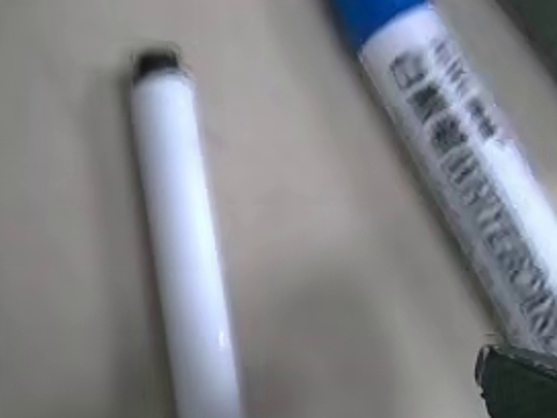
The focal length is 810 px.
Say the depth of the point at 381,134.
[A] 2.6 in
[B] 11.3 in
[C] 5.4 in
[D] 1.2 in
[C]
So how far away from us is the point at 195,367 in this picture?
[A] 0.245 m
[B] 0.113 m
[B]
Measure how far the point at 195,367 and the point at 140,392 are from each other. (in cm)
0.9 cm
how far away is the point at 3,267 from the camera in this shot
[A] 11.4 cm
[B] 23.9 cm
[A]
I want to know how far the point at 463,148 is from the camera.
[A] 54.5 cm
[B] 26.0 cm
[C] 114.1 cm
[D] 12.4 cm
[D]
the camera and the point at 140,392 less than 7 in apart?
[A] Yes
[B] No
[A]
